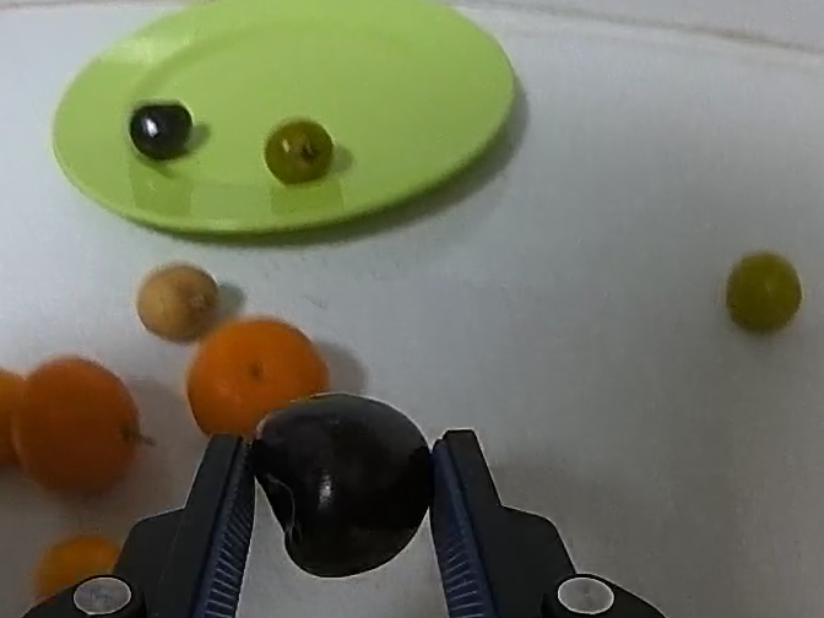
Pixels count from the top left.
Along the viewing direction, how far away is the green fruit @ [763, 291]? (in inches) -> 9
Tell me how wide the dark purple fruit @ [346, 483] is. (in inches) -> 1
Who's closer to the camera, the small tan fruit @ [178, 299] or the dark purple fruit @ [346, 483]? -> dark purple fruit
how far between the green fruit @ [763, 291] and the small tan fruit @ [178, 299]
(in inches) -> 8
